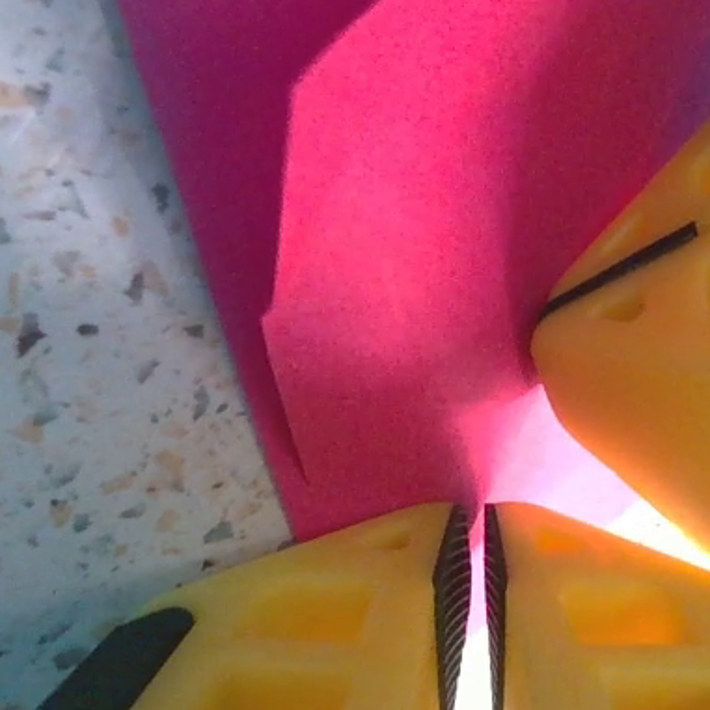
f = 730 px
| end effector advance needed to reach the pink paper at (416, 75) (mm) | 8 |
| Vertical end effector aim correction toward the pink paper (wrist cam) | up |
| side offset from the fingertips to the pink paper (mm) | 6 left |
